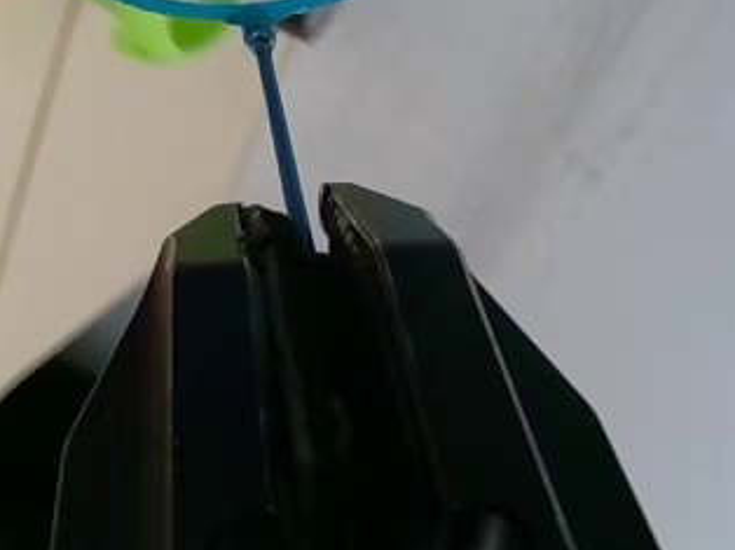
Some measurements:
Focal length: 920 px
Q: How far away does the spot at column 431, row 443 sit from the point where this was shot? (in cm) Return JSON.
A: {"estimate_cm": 6}
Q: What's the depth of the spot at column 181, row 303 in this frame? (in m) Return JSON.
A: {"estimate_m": 0.07}
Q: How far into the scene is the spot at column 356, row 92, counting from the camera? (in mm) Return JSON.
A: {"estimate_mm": 752}
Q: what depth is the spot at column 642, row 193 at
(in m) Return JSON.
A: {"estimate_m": 0.76}
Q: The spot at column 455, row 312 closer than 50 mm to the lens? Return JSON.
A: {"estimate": false}
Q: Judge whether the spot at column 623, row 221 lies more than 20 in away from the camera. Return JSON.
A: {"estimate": true}
